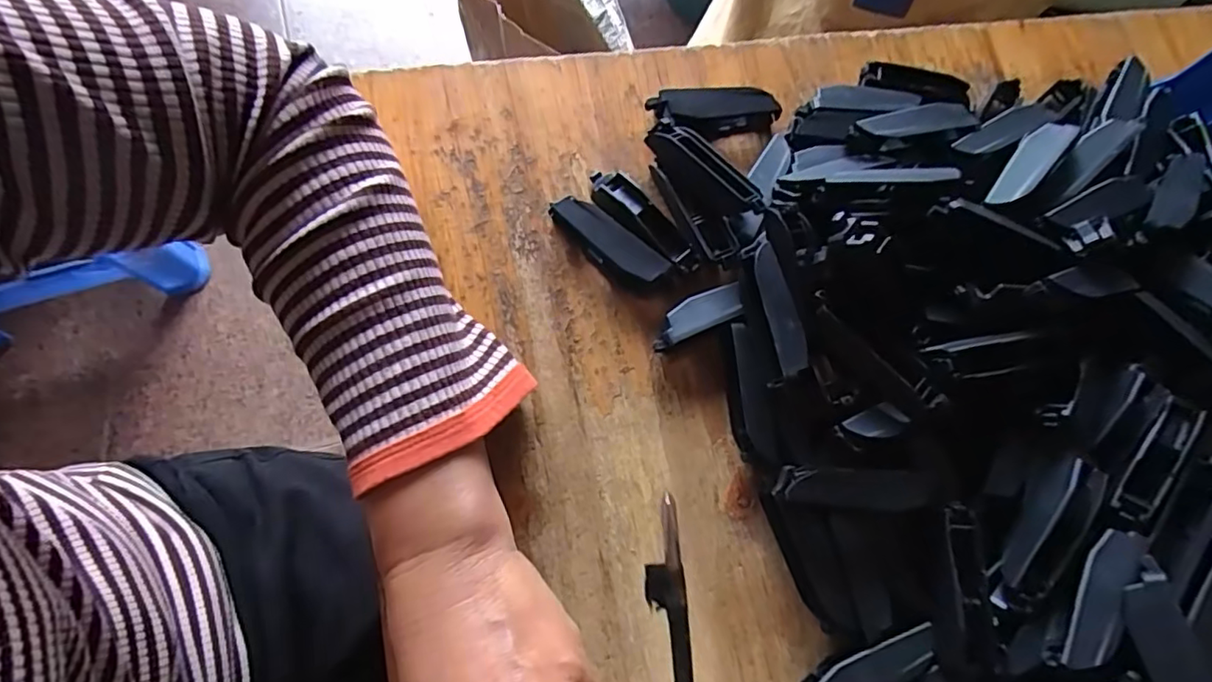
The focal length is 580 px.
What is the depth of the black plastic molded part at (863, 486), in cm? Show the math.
Opposite edges: (773, 487), (934, 493)
Physical span ≈ 7.2 cm
Span in pixels = √((934 − 773)² + (493 − 487)²) = 161 px
Depth = focal length × physical span / span in pixels = 580 × 7.2 / 161 = 25.9 cm
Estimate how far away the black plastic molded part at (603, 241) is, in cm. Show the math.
Opposite edges: (552, 203), (657, 280)
Physical span ≈ 6.8 cm
Span in pixels = √((657 − 552)² + (280 − 203)²) = 130 px
Depth = focal length × physical span / span in pixels = 580 × 6.8 / 130 = 30.3 cm
